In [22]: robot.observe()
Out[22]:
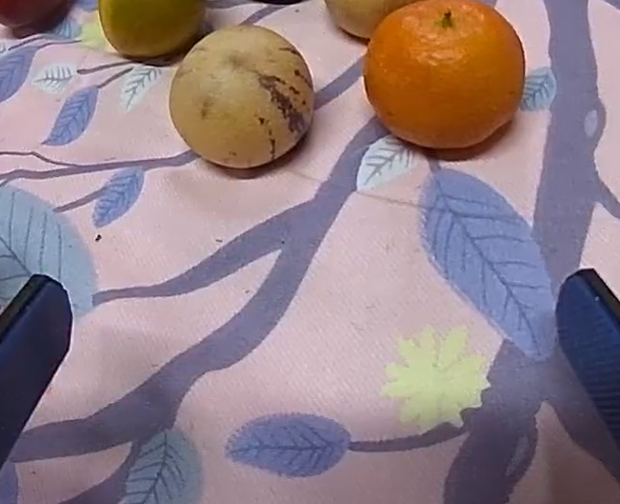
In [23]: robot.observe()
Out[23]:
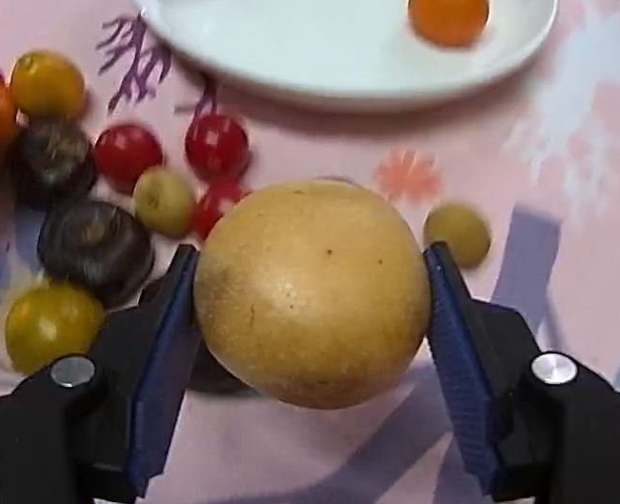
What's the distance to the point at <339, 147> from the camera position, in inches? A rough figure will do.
10 inches
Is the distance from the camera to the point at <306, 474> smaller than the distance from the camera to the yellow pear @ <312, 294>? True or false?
False
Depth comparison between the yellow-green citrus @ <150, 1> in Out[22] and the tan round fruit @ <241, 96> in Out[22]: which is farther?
The yellow-green citrus
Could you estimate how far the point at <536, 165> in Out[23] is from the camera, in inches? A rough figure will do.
10 inches
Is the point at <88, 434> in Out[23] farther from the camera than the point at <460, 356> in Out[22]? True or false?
False
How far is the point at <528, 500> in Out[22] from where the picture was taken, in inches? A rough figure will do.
5 inches
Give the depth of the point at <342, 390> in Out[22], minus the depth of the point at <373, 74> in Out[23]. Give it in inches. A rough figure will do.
-6 inches
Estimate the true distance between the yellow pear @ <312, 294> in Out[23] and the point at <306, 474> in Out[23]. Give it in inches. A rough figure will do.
5 inches
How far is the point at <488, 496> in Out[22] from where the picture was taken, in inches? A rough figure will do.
5 inches
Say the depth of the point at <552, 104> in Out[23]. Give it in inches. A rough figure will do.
11 inches
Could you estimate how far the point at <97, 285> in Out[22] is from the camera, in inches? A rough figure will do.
6 inches
